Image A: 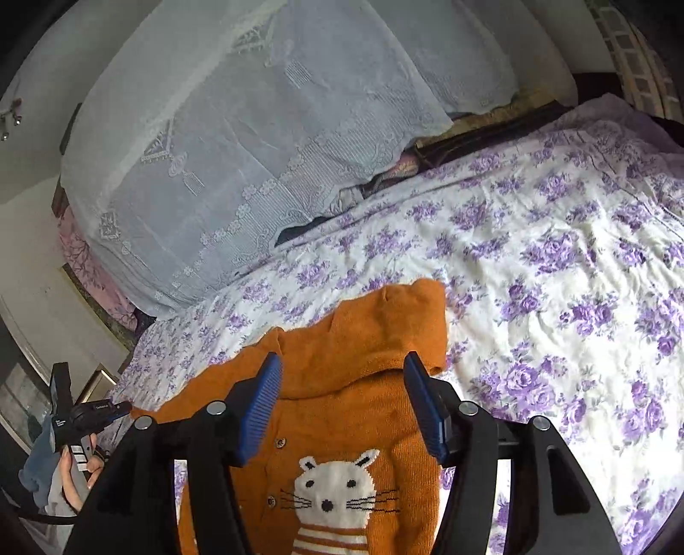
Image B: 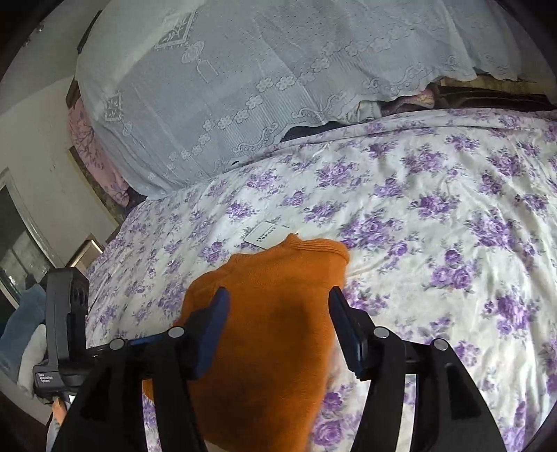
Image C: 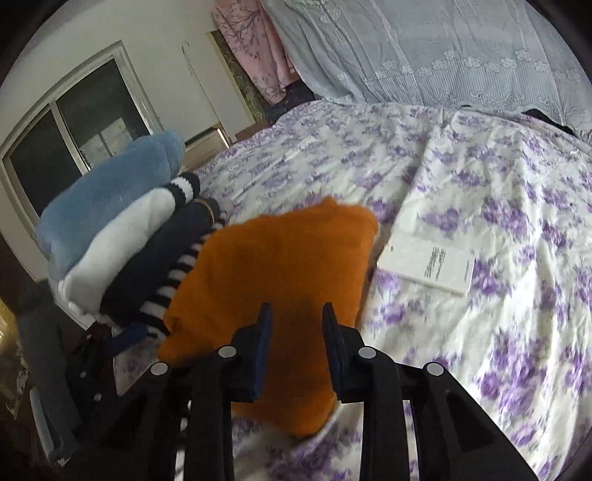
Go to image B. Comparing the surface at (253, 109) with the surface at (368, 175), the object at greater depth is the surface at (253, 109).
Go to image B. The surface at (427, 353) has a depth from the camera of 6.2 centimetres.
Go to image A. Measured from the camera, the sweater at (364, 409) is 20.9 centimetres away.
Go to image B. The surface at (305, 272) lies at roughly 18.3 centimetres from the camera.
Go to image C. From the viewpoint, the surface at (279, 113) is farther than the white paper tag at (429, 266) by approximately 108.9 centimetres.
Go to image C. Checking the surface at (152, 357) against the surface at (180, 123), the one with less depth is the surface at (152, 357).
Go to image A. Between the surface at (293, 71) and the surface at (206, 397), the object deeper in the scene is the surface at (293, 71).
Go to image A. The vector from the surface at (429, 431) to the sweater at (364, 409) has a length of 14.5 centimetres.
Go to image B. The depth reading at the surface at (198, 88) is 52.0 centimetres.
